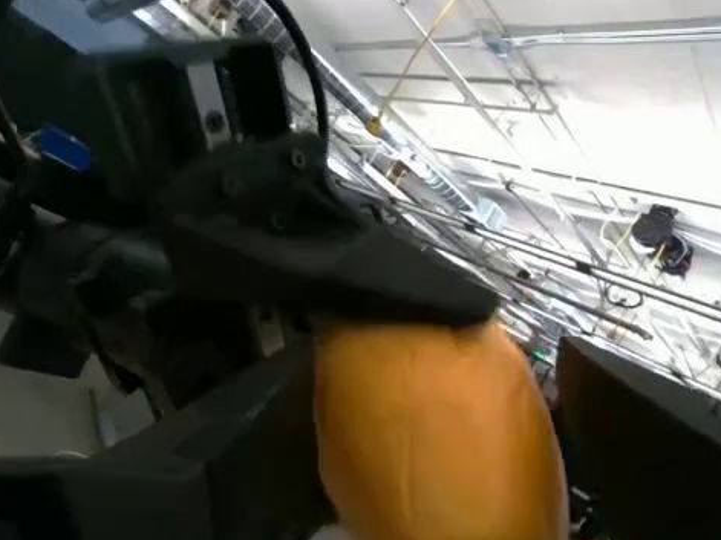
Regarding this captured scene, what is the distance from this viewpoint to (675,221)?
3.588m

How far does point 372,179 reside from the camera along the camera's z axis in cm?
505.1

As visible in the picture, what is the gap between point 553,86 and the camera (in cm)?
313.2

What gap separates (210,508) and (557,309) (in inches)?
207.83

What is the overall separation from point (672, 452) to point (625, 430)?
0.011 meters

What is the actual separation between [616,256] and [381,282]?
188.64 inches

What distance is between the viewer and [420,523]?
0.274 ft

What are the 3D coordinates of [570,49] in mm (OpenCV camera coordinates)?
(1202, -1261, 2749)

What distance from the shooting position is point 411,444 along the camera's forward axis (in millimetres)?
87

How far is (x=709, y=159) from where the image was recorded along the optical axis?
2861mm

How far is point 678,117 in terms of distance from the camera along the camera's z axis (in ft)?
8.870

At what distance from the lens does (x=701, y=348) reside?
4.690 m

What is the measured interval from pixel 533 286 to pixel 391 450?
17.045 ft

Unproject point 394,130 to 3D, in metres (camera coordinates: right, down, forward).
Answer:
(0.337, -1.360, 4.815)

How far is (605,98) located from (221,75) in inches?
131.57

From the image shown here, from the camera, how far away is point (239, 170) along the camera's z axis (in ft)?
0.419

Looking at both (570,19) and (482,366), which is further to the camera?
(570,19)

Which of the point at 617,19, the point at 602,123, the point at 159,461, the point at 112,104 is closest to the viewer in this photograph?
the point at 159,461

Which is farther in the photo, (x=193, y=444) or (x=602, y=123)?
(x=602, y=123)

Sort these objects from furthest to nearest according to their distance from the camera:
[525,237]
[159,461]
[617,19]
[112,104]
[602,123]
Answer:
[525,237]
[602,123]
[617,19]
[112,104]
[159,461]

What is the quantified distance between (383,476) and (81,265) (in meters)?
0.156

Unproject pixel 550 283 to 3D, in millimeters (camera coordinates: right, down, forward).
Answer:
(1945, 140, 4940)

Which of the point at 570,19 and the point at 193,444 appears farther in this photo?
the point at 570,19
